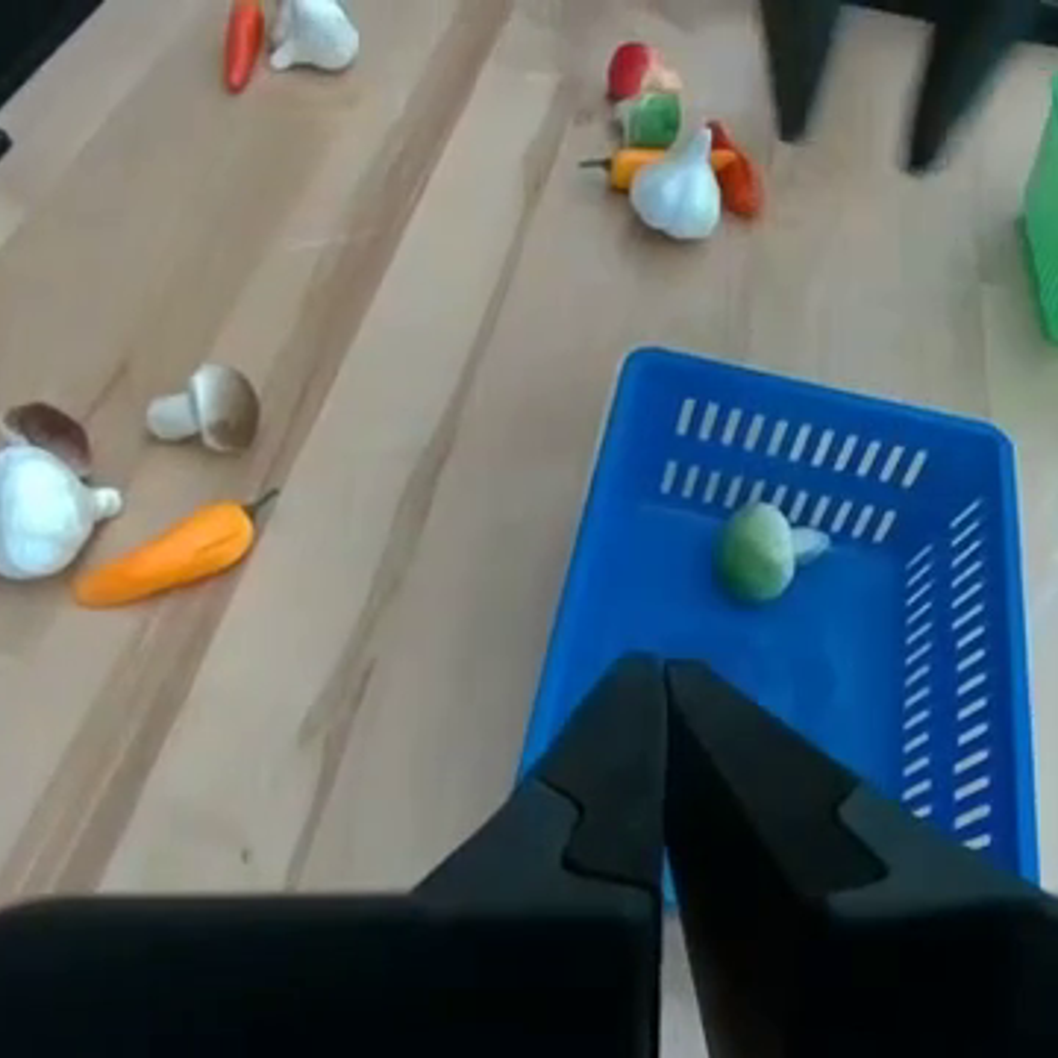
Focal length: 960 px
The physical width of the garlic bulb at pixel (x=677, y=189) comes out to 3.5 centimetres.
A string stretched from the garlic bulb at pixel (x=677, y=189) to the mushroom at pixel (x=213, y=412) would measure 19.8 centimetres.
In camera coordinates, the garlic bulb at pixel (x=677, y=189) has a depth of 37.6 centimetres.
